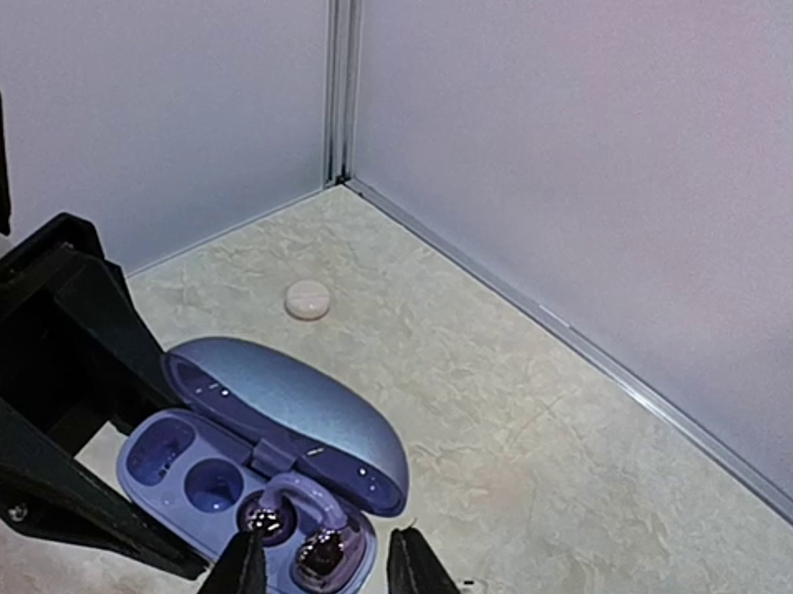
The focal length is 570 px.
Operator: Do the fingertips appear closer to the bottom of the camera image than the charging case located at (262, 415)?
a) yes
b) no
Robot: a) yes
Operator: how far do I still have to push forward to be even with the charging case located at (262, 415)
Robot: 0.025m
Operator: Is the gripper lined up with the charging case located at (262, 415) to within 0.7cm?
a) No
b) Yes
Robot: a) No
